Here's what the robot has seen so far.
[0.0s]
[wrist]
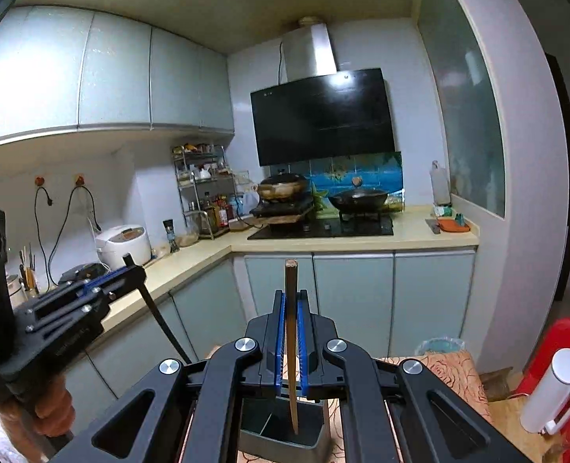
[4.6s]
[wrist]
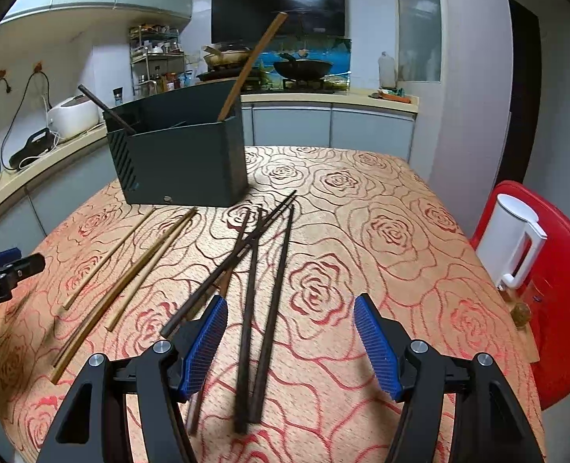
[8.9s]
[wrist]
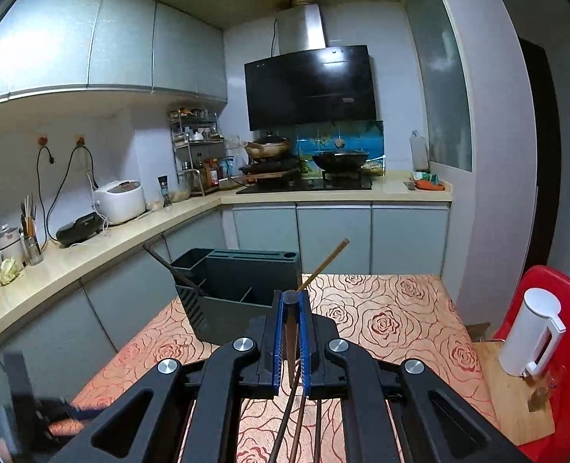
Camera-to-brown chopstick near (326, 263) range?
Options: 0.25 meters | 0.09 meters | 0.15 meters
0.25 meters
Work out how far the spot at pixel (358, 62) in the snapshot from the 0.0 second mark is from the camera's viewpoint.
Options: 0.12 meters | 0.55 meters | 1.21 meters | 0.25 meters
1.21 meters
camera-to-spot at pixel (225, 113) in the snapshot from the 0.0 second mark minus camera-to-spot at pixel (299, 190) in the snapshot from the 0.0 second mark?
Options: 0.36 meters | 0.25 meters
0.25 meters
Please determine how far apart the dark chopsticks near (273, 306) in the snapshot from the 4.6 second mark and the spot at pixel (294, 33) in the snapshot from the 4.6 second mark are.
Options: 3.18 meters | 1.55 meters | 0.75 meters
1.55 meters
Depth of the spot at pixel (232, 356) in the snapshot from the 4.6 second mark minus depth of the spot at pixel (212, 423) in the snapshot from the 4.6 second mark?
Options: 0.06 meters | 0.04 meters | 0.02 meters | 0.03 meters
0.04 meters
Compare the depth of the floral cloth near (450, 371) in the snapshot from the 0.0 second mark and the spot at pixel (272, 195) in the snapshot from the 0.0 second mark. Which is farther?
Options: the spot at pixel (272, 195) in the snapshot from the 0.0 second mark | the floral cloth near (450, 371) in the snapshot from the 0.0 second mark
the spot at pixel (272, 195) in the snapshot from the 0.0 second mark
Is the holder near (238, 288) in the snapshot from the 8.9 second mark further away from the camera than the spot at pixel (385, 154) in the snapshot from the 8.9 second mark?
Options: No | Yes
No
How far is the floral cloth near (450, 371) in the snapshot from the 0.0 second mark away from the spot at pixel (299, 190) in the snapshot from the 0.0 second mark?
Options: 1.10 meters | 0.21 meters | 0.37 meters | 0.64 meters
1.10 meters
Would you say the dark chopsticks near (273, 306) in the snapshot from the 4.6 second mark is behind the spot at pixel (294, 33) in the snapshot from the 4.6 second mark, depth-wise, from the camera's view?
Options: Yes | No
No
